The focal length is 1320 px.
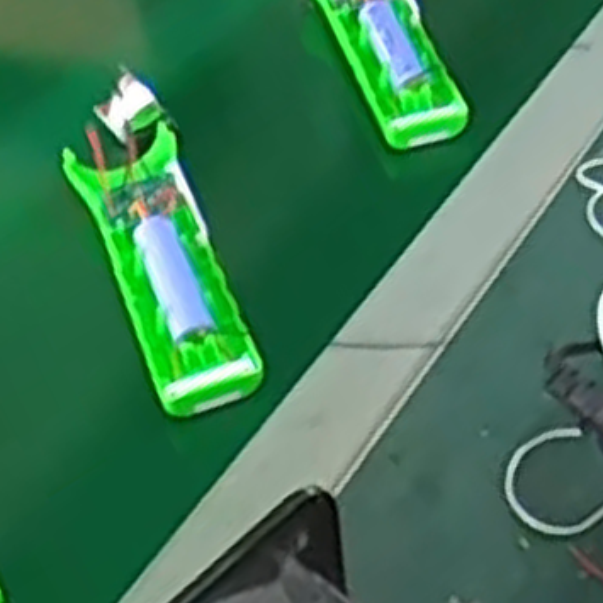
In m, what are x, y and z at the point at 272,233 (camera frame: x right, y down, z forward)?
(-0.027, -0.065, 1.258)

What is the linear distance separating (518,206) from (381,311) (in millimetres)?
80

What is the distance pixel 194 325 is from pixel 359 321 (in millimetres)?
69

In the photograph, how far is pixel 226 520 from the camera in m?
0.487

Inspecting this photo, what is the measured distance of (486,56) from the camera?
55.83 inches

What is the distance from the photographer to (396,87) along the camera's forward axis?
2.156 ft

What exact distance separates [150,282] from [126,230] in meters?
0.036

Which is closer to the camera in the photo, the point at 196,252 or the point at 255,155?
the point at 196,252

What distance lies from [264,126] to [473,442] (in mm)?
754

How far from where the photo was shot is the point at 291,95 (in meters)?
1.205

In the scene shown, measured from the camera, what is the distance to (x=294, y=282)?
126.7 centimetres

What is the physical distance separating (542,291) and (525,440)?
84mm

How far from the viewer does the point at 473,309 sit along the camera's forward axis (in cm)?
55.3

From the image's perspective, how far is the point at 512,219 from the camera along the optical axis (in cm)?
57.4

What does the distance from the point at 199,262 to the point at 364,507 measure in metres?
0.135

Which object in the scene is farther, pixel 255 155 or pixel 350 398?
pixel 255 155

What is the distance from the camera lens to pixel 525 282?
568 millimetres

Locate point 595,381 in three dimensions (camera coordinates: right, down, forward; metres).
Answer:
(0.099, 0.027, 0.447)

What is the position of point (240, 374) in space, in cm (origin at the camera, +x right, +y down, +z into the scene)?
(-2.4, 2.9, 53.4)

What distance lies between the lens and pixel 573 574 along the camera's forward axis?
469 mm
